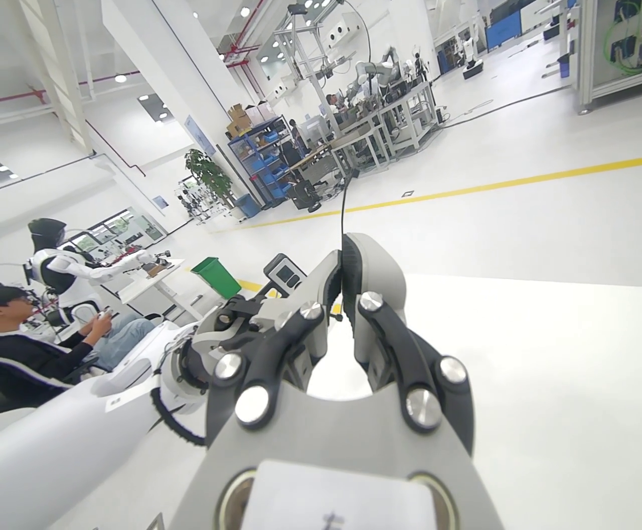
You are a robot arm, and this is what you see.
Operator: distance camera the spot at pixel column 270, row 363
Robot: Around 6.8 centimeters.
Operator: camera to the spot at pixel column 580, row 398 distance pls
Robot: About 27.1 centimeters from the camera.
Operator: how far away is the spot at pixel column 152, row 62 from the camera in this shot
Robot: The spot at pixel column 152, row 62 sits about 374.2 centimeters away.
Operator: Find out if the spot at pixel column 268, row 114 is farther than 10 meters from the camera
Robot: No
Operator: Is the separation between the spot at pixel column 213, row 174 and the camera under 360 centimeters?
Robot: No
